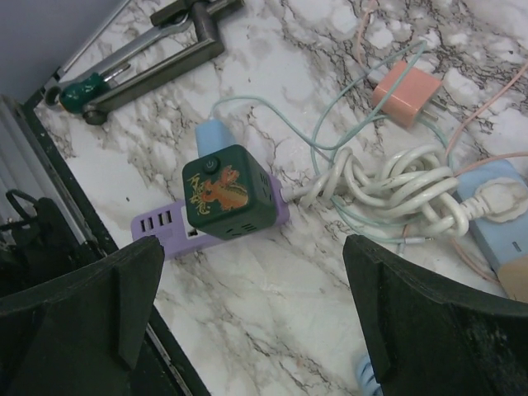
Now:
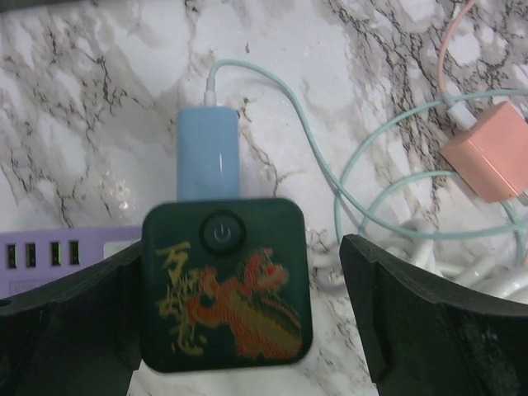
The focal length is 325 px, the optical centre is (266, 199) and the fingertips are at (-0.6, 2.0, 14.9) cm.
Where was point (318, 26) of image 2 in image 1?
[287, 56]
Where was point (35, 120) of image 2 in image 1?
[152, 146]
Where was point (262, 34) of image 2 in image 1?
[256, 70]
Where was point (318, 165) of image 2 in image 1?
[295, 132]
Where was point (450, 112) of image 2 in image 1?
[368, 77]
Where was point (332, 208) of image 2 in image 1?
[310, 154]
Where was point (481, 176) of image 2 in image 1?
[393, 109]
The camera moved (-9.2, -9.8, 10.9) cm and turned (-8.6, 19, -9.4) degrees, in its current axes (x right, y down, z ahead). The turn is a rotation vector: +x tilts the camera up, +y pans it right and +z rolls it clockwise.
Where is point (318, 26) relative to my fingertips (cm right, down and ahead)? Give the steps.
Same point in image 1: (287, 56)
Lens distortion: small
Corrected for the turn = (287, 56) rotated by (8.6, -19, 9.4) degrees = (205, -14)
Parallax in x = 205 − 318 = -113 px
Pixels from centre = 205 − 266 = -61 px
Depth = (focal length × move right − pixels from centre × move ahead) / parallax = (325 × (-9.2) − (-61) × 10.9) / (-113) = (-2990 − (-664.9)) / (-113) = -2325.1 / (-113) = 20.6 cm
Right of the camera = (x − centre x) × depth / focal length = (318 − 266) × 20.6 / 325 = 3.3 cm
Down from the camera = (y − centre y) × depth / focal length = (26 − 199) × 20.6 / 325 = -11.0 cm
Offset = (right, down, depth) − fingertips = (3.3, -11.0, 20.6) − (-0.6, 2.0, 14.9) = (3.9, -13.0, 5.7) cm
Would closing now pinch that exact spot? no
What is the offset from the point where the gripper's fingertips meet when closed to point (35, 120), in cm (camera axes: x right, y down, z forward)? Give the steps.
Same point in image 1: (152, 146)
Lens distortion: small
Corrected for the turn = (152, 146) rotated by (8.6, -19, 9.4) degrees = (18, 44)
Parallax in y = 44 − 120 = -76 px
Pixels from centre = 44 − 199 = -155 px
Depth = (focal length × move down − pixels from centre × move ahead) / parallax = (325 × (-9.8) − (-155) × 10.9) / (-76) = (-3185 − (-1689.5)) / (-76) = -1495.5 / (-76) = 19.7 cm
Right of the camera ≈ -14.2 cm
Down from the camera ≈ -4.9 cm
Offset = (right, down, depth) − fingertips = (-14.2, -4.9, 19.7) − (-0.6, 2.0, 14.9) = (-13.6, -6.9, 4.8) cm
Would closing now pinch that exact spot? no
